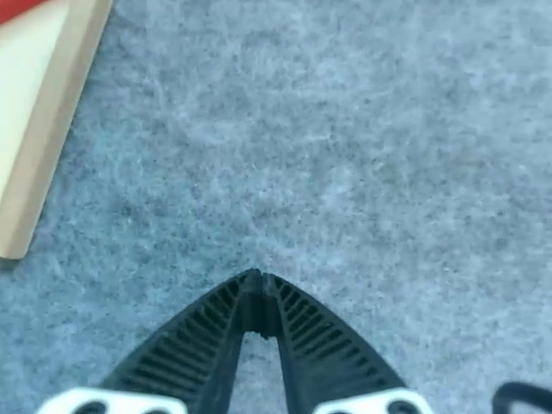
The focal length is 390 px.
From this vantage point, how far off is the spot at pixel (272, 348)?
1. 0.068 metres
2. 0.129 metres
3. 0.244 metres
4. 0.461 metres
2. 0.129 metres
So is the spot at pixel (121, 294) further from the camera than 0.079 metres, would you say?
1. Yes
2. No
1. Yes
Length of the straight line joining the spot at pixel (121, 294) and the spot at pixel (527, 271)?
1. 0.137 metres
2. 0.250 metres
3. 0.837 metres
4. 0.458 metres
1. 0.137 metres
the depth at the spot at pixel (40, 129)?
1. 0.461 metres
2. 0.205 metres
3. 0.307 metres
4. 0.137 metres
4. 0.137 metres
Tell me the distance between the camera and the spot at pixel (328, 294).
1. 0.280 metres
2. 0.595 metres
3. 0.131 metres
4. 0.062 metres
3. 0.131 metres
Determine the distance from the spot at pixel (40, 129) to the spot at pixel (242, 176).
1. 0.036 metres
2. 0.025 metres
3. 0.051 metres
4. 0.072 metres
4. 0.072 metres
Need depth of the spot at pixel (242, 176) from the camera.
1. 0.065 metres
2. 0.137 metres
2. 0.137 metres
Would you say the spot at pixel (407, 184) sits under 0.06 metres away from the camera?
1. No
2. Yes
1. No
